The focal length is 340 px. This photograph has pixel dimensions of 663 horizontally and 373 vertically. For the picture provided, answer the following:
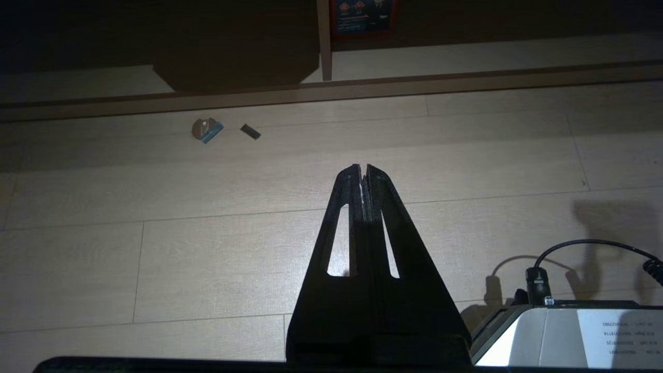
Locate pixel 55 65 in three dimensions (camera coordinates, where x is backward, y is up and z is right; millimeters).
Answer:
(-724, 267, -597)

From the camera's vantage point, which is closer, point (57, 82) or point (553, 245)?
point (553, 245)

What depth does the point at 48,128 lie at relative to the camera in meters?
0.761

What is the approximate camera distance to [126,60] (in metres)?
0.723

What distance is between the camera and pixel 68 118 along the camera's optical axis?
766 millimetres

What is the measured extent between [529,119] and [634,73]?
0.242 m

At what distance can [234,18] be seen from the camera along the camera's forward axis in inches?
29.30

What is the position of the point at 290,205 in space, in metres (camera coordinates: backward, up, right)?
(-0.699, -0.035, -0.085)

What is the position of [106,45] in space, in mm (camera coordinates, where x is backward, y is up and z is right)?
(-734, 313, -494)

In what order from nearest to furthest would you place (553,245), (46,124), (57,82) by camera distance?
(553,245) → (57,82) → (46,124)

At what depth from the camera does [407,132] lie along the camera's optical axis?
2.441 feet

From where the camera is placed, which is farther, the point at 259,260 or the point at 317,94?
the point at 317,94

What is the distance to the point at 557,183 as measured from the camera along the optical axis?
704mm

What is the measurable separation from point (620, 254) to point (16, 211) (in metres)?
1.238

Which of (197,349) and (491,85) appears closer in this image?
(197,349)

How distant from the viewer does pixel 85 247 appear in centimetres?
68.4

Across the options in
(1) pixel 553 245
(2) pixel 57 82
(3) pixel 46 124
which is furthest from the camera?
(3) pixel 46 124

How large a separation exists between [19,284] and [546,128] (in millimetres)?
1147

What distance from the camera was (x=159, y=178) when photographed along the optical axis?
72.3cm

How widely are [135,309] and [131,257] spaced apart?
0.103 metres

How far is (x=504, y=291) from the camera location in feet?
2.103

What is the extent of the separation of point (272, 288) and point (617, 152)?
782mm

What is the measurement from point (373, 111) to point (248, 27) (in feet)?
1.082
